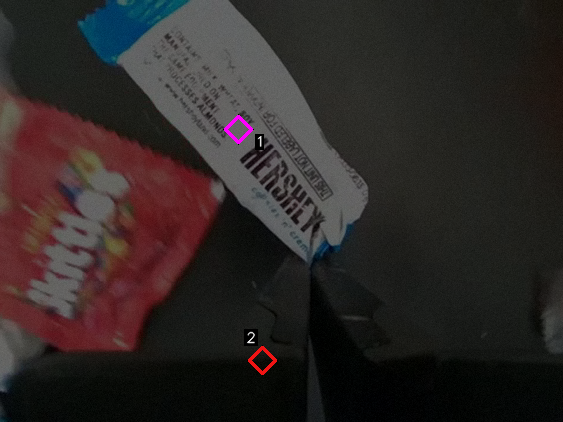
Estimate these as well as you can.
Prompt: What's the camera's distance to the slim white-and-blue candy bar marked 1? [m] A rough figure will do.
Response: 0.09 m

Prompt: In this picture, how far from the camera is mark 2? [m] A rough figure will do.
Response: 0.03 m

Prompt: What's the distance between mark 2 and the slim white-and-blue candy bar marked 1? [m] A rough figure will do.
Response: 0.07 m

